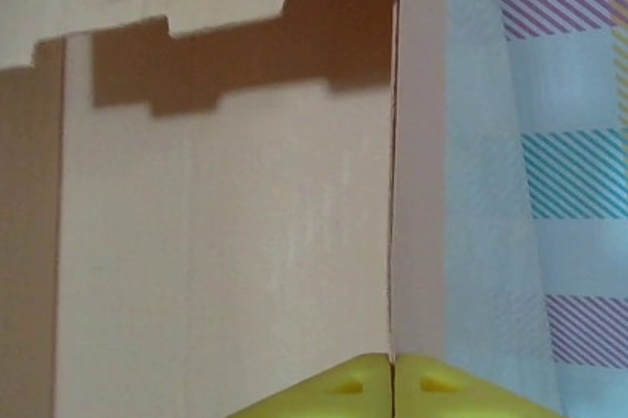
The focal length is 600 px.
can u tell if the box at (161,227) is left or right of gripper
left
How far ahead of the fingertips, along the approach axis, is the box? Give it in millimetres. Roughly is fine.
58mm
